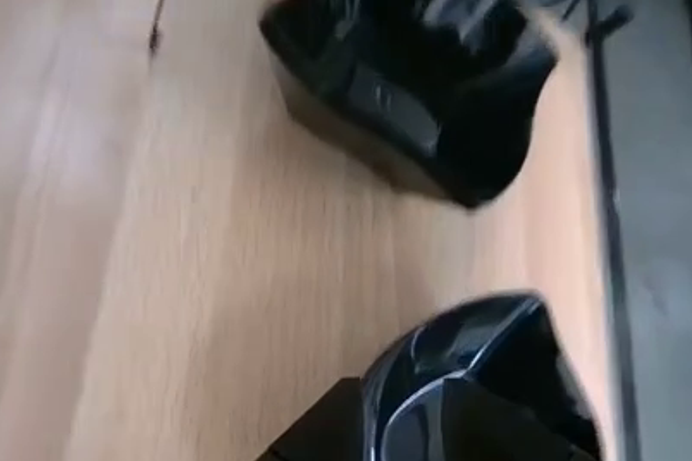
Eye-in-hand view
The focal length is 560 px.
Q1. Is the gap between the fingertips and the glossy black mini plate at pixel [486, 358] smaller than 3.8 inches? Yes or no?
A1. Yes

